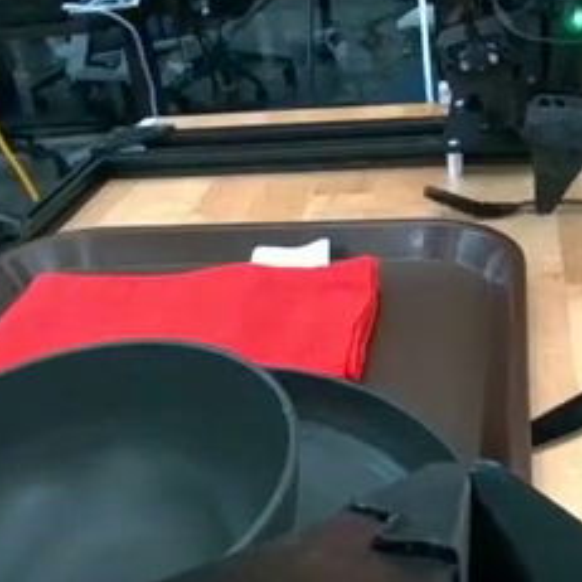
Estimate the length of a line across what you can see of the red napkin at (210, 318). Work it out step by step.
True size ≈ 22.8 cm
Endpoints: (1, 318), (374, 318)
Size in the image = 374 − 1 = 373 px
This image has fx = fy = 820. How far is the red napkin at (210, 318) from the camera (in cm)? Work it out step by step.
Distance = focal length × true size ÷ size in the image = 820 × 22.8 ÷ 373 = 50.1 cm
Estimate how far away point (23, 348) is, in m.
0.47
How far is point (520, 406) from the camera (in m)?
0.37
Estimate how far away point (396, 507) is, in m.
0.09
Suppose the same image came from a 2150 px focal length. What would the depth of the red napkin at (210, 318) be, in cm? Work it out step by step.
Distance = focal length × true size ÷ size in the image = 2150 × 22.8 ÷ 373 = 131.4 cm
